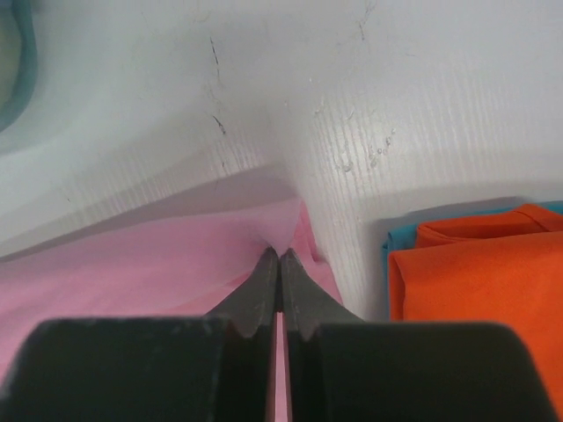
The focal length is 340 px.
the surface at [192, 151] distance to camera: 22.5 cm
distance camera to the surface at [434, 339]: 3.2 cm
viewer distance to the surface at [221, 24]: 20.8 cm
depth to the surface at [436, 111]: 21.7 cm
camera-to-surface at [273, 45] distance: 21.0 cm
